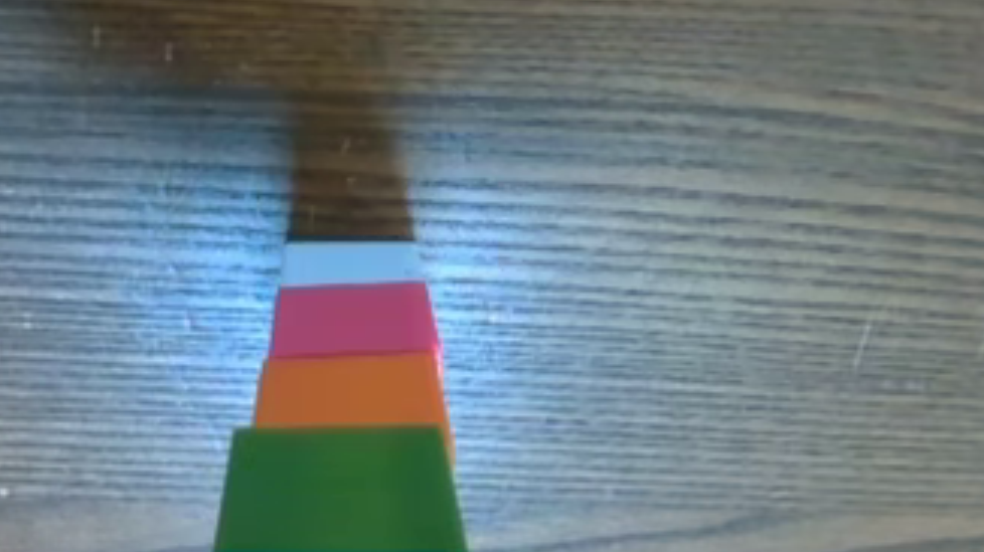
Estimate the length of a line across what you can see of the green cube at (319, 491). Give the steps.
Real size: about 2.4 cm
Endpoints: (224, 491), (454, 491)
Size in the image = 454 - 224 = 230 px
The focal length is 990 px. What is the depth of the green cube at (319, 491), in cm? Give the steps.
Distance from the camera = focal length * real size / size in the image = 990 * 2.4 / 230 = 10.3 cm
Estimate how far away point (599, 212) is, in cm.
19.2
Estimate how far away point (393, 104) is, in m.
0.182
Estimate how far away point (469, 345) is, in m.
0.204
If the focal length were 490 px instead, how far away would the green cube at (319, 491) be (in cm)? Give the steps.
Distance from the camera = focal length * real size / size in the image = 490 * 2.4 / 230 = 5.1 cm
